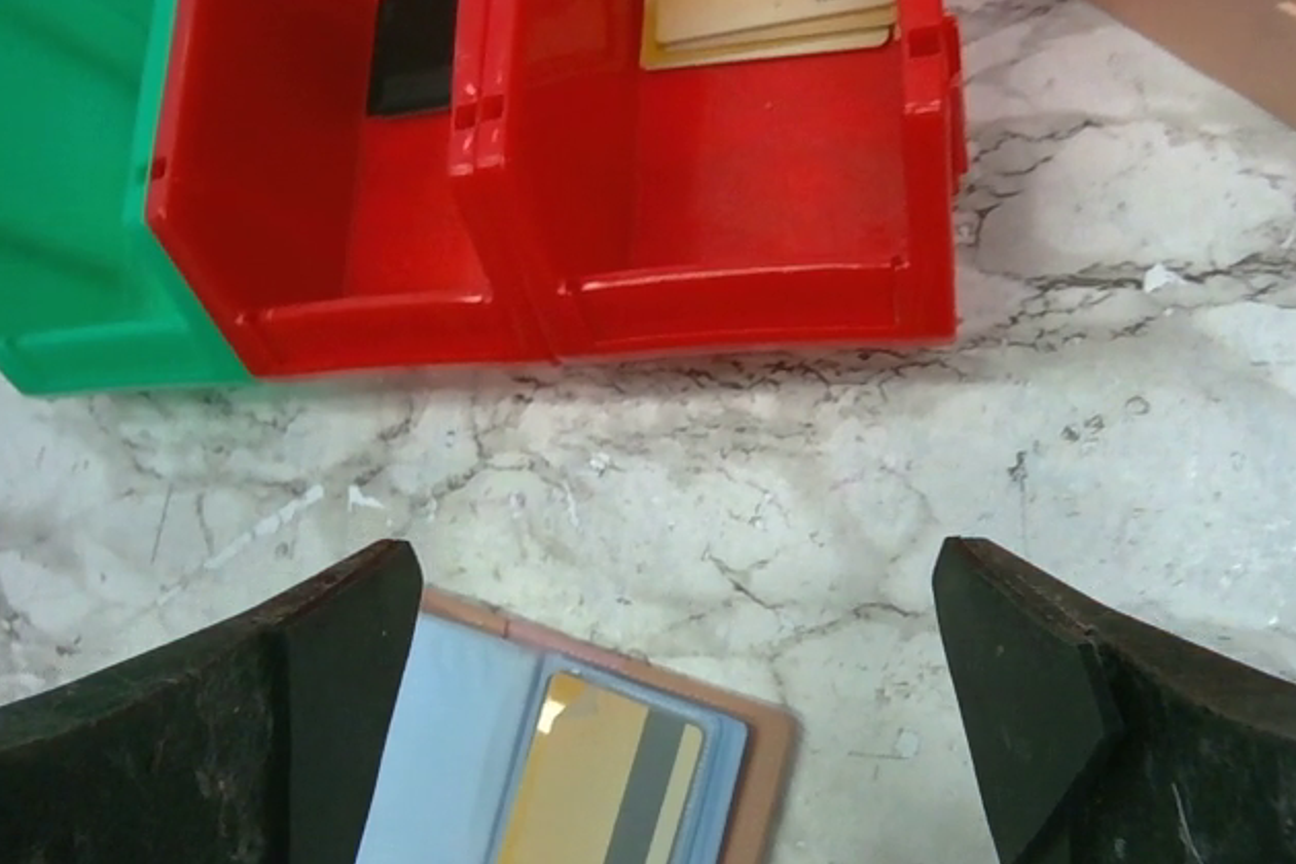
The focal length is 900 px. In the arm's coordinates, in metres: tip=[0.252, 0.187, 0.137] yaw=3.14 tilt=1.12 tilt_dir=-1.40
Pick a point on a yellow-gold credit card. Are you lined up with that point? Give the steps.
Yellow-gold credit card: at (605, 778)
Spot straight below the gripper: (835, 590)
Gap right in the image: about -0.070 m
Gap up in the image: about -0.055 m
Image right, in the arm's axes = (cos(yaw), sin(yaw)) = (cos(3.14), sin(3.14)) = (-1.000, 0.002)
Image up, in the arm's axes = (-sin(yaw), cos(yaw)) = (-0.002, -1.000)
Move = gap right * image right + gap up * image up = -0.070 * (-1.000, 0.002) + (-0.055) * (-0.002, -1.000) = (0.070, 0.055) m
Goal = tip + move = (0.252, 0.187) + (0.070, 0.055) = (0.322, 0.242) m
Length of the move = sqrt(0.070^2 + 0.055^2) = 0.089 m
Lined up (within 0.02 m)? 0.089 >= 0.02, so no
